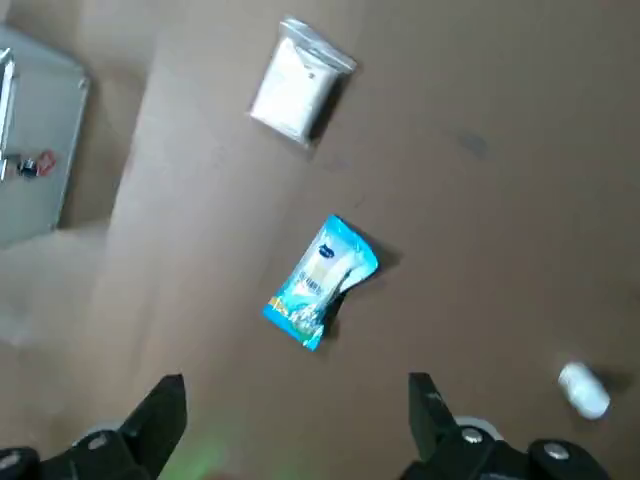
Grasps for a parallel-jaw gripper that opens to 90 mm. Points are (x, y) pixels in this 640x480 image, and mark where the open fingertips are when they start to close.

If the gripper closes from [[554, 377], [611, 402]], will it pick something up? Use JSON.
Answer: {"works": true}

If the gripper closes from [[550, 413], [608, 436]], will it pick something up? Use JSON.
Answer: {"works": false, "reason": "misses"}

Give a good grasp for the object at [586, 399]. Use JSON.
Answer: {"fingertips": [[561, 399], [607, 379]]}

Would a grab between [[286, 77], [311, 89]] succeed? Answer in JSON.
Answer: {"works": false, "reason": "too_narrow"}

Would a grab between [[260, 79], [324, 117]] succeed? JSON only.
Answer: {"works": true}

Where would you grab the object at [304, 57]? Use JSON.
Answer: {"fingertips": [[266, 65], [332, 101]]}

